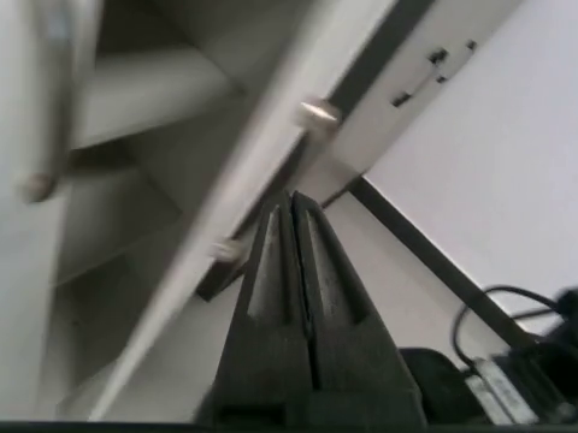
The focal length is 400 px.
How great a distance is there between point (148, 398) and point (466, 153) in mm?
1204

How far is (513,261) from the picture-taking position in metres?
1.383

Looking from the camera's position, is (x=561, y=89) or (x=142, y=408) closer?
(x=142, y=408)

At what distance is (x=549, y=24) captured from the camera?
112.0 centimetres

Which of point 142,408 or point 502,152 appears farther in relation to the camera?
point 502,152

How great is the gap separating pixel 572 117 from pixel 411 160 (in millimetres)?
452

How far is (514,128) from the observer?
1258mm

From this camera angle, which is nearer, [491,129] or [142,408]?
[142,408]

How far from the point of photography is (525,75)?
1193 millimetres

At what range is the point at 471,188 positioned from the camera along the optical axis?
1388mm

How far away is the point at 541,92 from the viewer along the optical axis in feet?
3.902

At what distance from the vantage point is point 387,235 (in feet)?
4.924

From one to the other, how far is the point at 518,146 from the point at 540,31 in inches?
12.75

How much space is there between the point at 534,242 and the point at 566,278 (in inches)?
6.13

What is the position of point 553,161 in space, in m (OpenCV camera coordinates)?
(0.798, -0.166, 1.240)

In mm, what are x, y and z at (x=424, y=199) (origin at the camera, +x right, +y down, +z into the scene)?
(485, -63, 1454)

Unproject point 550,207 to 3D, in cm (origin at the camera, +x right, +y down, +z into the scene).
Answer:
(82.4, -2.8, 129.0)

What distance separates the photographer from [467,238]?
1427 mm

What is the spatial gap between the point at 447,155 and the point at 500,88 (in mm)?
252

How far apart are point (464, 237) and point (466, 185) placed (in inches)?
7.30

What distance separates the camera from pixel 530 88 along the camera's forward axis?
1.198m
